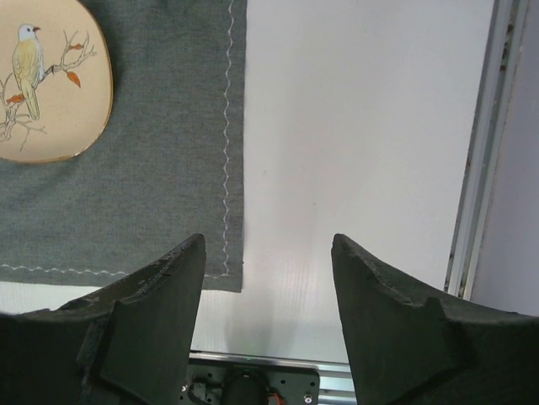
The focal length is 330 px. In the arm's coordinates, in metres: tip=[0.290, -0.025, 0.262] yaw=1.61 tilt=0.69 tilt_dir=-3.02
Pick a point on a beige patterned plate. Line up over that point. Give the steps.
Beige patterned plate: at (55, 62)
Going straight down, the gripper lands at: (283, 173)
Offset right in the picture ≈ -0.266 m
Offset up in the picture ≈ 0.130 m
Picture right, in the arm's axes = (cos(yaw), sin(yaw)) = (cos(1.61), sin(1.61)) = (-0.039, 0.999)
Picture up, in the arm's axes = (-sin(yaw), cos(yaw)) = (-0.999, -0.039)
Move = offset right × picture right + offset up × picture up = -0.266 × (-0.039, 0.999) + 0.130 × (-0.999, -0.039) = (-0.119, -0.271) m
New position = tip + move = (0.290, -0.025) + (-0.119, -0.271) = (0.171, -0.296) m
Distance to move = √((-0.119)² + (-0.271)²) = 0.296 m
Lined up to begin with (within 0.02 m)? 0.296 ≥ 0.02, so no
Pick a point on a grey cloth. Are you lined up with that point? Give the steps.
Grey cloth: at (87, 218)
Going straight down, the gripper lands at: (283, 173)
Offset right in the picture ≈ -0.254 m
Offset up in the picture ≈ -0.060 m
Picture right, in the arm's axes = (cos(yaw), sin(yaw)) = (cos(1.61), sin(1.61)) = (-0.039, 0.999)
Picture up, in the arm's axes = (-sin(yaw), cos(yaw)) = (-0.999, -0.039)
Move = offset right × picture right + offset up × picture up = -0.254 × (-0.039, 0.999) + (-0.060) × (-0.999, -0.039) = (0.070, -0.251) m
New position = tip + move = (0.290, -0.025) + (0.070, -0.251) = (0.360, -0.276) m
Distance to move = √(0.070² + (-0.251)²) = 0.261 m
Lined up (within 0.02 m)? 0.261 ≥ 0.02, so no
